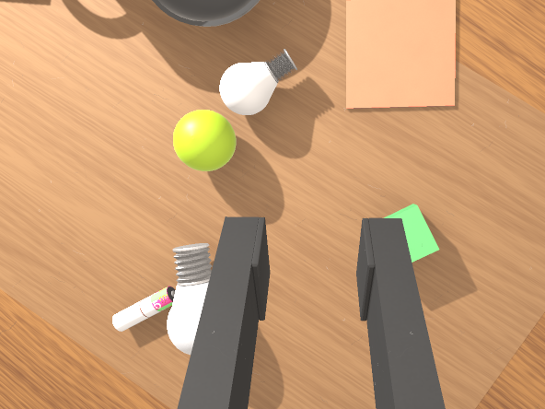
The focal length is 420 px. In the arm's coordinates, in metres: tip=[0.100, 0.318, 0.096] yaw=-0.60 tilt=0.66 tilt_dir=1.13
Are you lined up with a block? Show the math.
Block: pixel (416, 232)
Where the gripper would land if it went straight down: (344, 209)
Gap right in the image ≈ 0.050 m
Gap up in the image ≈ -0.012 m
Image right, in the arm's axes = (cos(yaw), sin(yaw)) = (cos(-0.60), sin(-0.60)) = (0.825, -0.565)
Image up, in the arm's axes = (-sin(yaw), cos(yaw)) = (0.565, 0.825)
Move = gap right · image right + gap up · image up = 0.050 · (0.825, -0.565) + (-0.012) · (0.565, 0.825) = (0.034, -0.038) m
Target = tip + move = (0.100, 0.318) + (0.034, -0.038) = (0.134, 0.280) m
Distance to move = √(0.034² + (-0.038)²) = 0.051 m
Lined up (within 0.02 m)? 0.051 ≥ 0.02, so no
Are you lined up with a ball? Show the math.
Ball: pixel (204, 140)
Where the gripper would land if it went straight down: (344, 209)
Gap right in the image ≈ -0.089 m
Gap up in the image ≈ 0.047 m
Image right, in the arm's axes = (cos(yaw), sin(yaw)) = (cos(-0.60), sin(-0.60)) = (0.825, -0.565)
Image up, in the arm's axes = (-sin(yaw), cos(yaw)) = (0.565, 0.825)
Move = gap right · image right + gap up · image up = -0.089 · (0.825, -0.565) + 0.047 · (0.565, 0.825) = (-0.047, 0.089) m
Target = tip + move = (0.100, 0.318) + (-0.047, 0.089) = (0.053, 0.407) m
Distance to move = √((-0.047)² + 0.089²) = 0.101 m
Lined up (within 0.02 m)? 0.101 ≥ 0.02, so no
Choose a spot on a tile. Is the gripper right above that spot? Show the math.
Tile: pixel (400, 52)
Where the gripper would land if it went straight down: (344, 209)
Gap right in the image ≈ 0.038 m
Gap up in the image ≈ 0.112 m
Image right, in the arm's axes = (cos(yaw), sin(yaw)) = (cos(-0.60), sin(-0.60)) = (0.825, -0.565)
Image up, in the arm's axes = (-sin(yaw), cos(yaw)) = (0.565, 0.825)
Move = gap right · image right + gap up · image up = 0.038 · (0.825, -0.565) + 0.112 · (0.565, 0.825) = (0.095, 0.071) m
Target = tip + move = (0.100, 0.318) + (0.095, 0.071) = (0.195, 0.389) m
Distance to move = √(0.095² + 0.071²) = 0.119 m
Lined up (within 0.02 m)? 0.119 ≥ 0.02, so no
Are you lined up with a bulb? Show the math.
Bulb: pixel (253, 83)
Where the gripper would land if it went straight down: (344, 209)
Gap right in the image ≈ -0.060 m
Gap up in the image ≈ 0.085 m
Image right, in the arm's axes = (cos(yaw), sin(yaw)) = (cos(-0.60), sin(-0.60)) = (0.825, -0.565)
Image up, in the arm's axes = (-sin(yaw), cos(yaw)) = (0.565, 0.825)
Move = gap right · image right + gap up · image up = -0.060 · (0.825, -0.565) + 0.085 · (0.565, 0.825) = (-0.001, 0.104) m
Target = tip + move = (0.100, 0.318) + (-0.001, 0.104) = (0.099, 0.422) m
Distance to move = √((-0.001)² + 0.104²) = 0.104 m
Lined up (within 0.02 m)? 0.104 ≥ 0.02, so no
